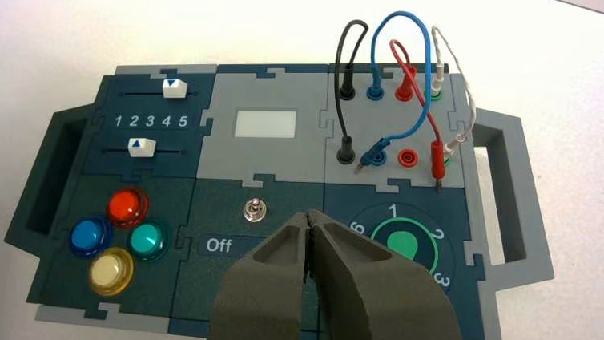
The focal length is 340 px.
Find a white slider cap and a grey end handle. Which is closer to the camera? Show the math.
White slider cap: pixel (140, 145), depth ≈ 26.5 cm
Grey end handle: pixel (526, 268), depth ≈ 21.6 cm
Comparison: 21.6 < 26.5
Closer to the camera: grey end handle
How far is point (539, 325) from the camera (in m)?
0.28
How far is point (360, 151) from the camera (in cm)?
25.9
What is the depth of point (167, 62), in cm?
42.9
